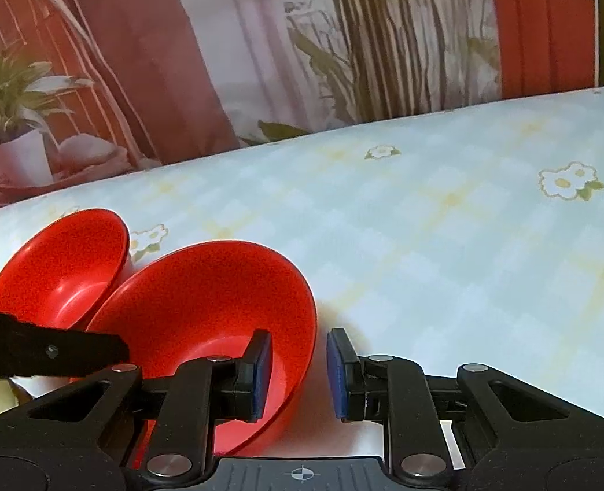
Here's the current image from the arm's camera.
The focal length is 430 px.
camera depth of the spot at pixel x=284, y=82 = 416 millimeters
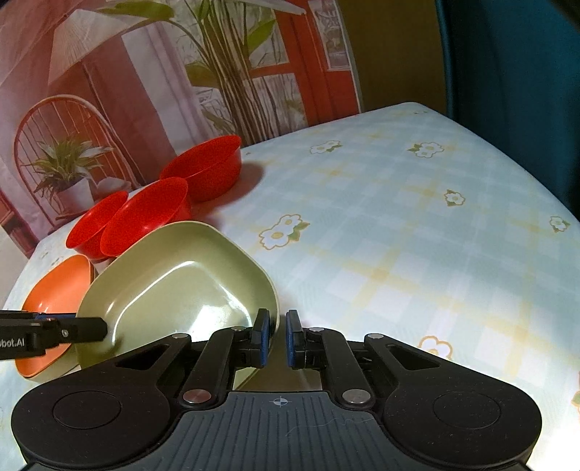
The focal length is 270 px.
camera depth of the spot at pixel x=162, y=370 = 64 millimeters
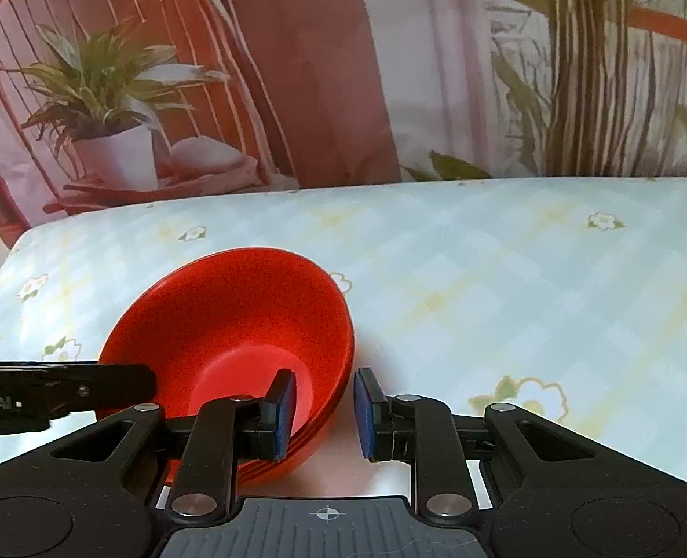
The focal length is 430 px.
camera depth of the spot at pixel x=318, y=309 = 174 millimeters
